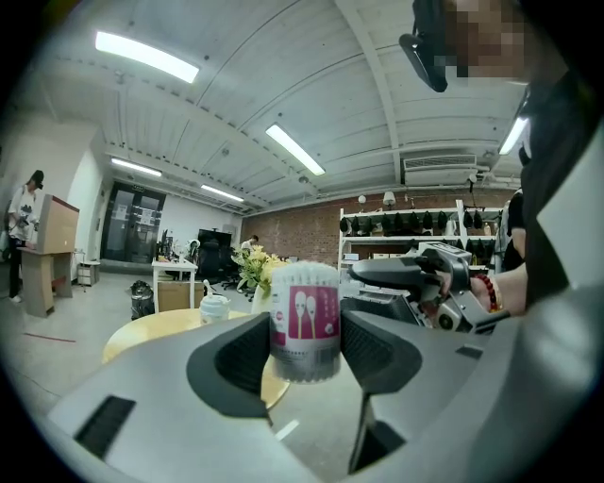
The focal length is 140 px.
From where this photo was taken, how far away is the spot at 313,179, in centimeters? Approximately 315.8 cm.
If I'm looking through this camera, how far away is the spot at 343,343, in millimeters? The camera is 83 mm from the spot at 343,343.
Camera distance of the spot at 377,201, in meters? Approximately 2.749 m.
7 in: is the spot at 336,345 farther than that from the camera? No
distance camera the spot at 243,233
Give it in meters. The camera is 5.364 m from the spot at 243,233.
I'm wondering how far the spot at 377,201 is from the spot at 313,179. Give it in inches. Close to 59.9 in.
